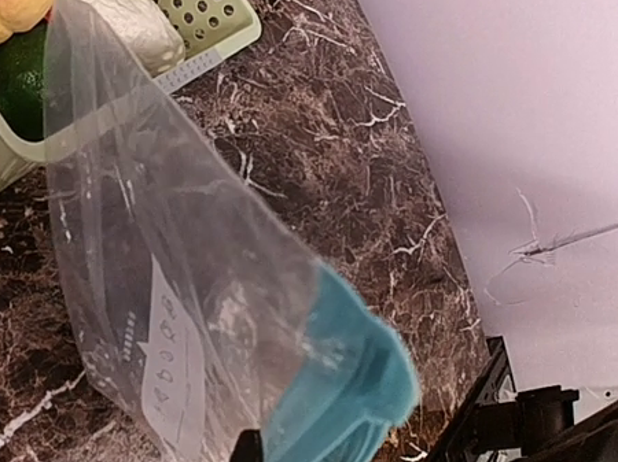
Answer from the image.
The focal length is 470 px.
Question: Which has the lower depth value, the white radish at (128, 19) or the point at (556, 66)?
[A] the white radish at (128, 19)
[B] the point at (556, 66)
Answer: A

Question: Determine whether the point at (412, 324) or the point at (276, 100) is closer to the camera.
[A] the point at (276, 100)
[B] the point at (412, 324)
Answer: A

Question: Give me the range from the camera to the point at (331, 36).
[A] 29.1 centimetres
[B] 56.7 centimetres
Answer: B

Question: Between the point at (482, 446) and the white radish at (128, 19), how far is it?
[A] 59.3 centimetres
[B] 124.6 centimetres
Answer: A

